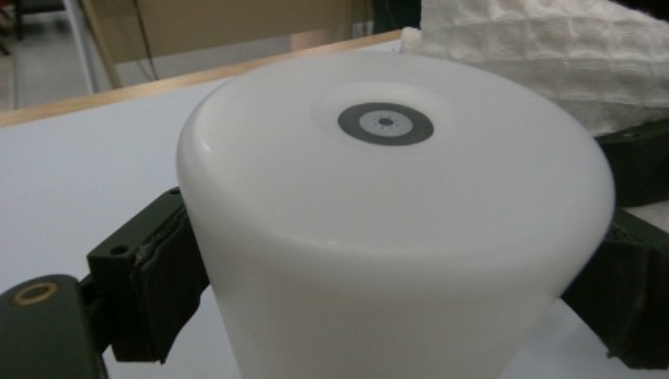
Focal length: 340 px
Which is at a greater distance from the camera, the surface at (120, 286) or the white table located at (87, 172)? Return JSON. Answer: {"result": "white table located at (87, 172)"}
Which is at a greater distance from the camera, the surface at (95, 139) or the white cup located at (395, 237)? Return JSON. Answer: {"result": "surface at (95, 139)"}
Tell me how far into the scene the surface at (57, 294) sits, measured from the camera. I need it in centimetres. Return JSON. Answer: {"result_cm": 6.1}
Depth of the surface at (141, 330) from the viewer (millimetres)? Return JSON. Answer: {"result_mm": 69}
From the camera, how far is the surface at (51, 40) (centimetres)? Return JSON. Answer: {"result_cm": 241.5}
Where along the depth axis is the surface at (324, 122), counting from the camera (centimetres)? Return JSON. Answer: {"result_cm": 6.4}
